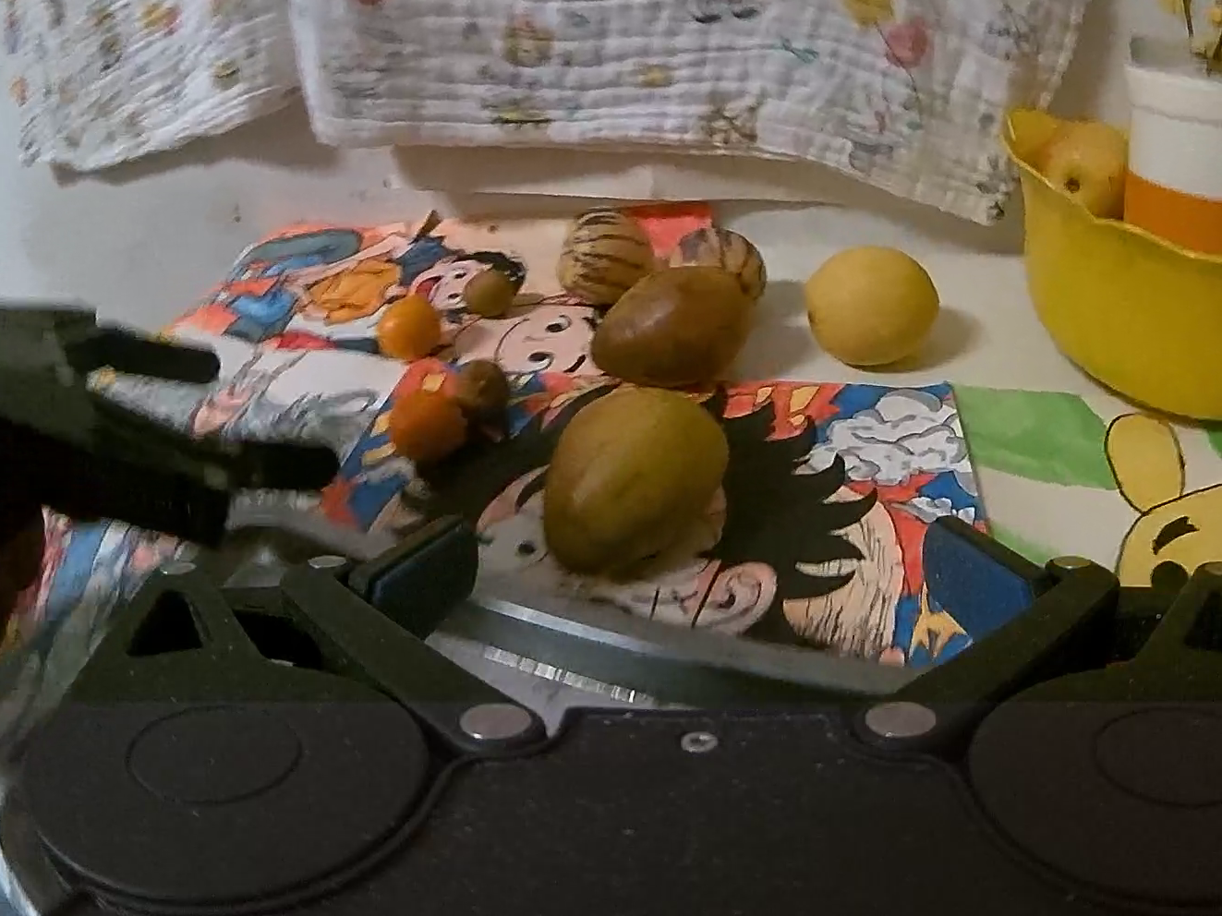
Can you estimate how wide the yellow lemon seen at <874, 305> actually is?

59 mm

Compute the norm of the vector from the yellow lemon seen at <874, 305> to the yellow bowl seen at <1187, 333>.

138 mm

